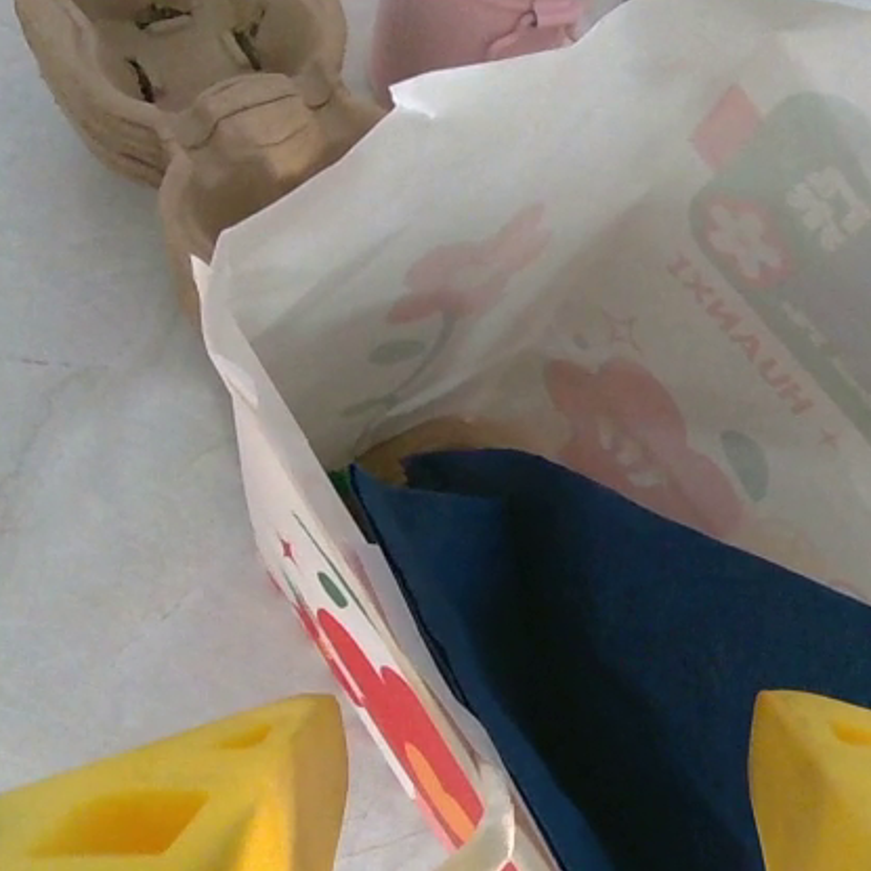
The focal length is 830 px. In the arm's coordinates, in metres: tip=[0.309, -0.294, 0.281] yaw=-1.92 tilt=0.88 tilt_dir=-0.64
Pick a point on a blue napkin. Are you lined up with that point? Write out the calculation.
Blue napkin: pixel (609, 641)
Where the gripper would land, going straight down: (474, 739)
Offset right in the picture ≈ 0.047 m
Offset up in the picture ≈ 0.022 m
Picture right, in the arm's axes = (cos(yaw), sin(yaw)) = (cos(-1.92), sin(-1.92)) = (-0.342, -0.940)
Picture up, in the arm's axes = (-sin(yaw), cos(yaw)) = (0.940, -0.342)
Move = offset right × picture right + offset up × picture up = 0.047 × (-0.342, -0.940) + 0.022 × (0.940, -0.342) = (0.005, -0.052) m
New position = tip + move = (0.309, -0.294) + (0.005, -0.052) = (0.314, -0.346) m
Length of the move = √(0.005² + (-0.052)²) = 0.052 m
Lined up (within 0.02 m)? 0.052 ≥ 0.02, so no
